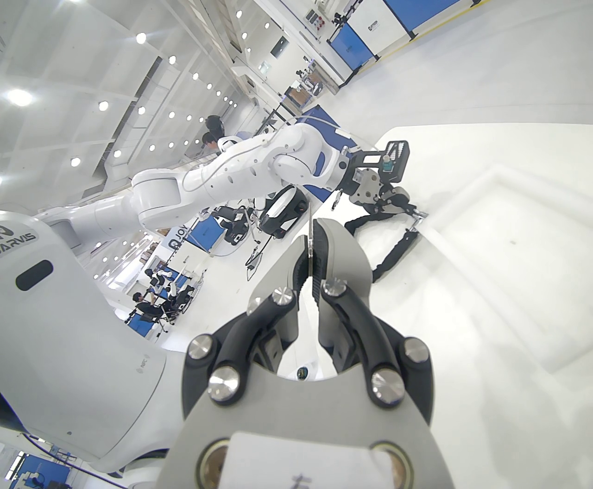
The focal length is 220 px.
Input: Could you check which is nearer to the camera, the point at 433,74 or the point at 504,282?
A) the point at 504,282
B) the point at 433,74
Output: A) the point at 504,282
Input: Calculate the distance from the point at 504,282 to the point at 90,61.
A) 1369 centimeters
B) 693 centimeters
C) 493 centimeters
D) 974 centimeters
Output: C) 493 centimeters
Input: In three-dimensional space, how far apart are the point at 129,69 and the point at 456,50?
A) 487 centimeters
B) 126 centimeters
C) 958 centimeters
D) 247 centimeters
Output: A) 487 centimeters
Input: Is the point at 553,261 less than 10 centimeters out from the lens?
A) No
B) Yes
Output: A) No
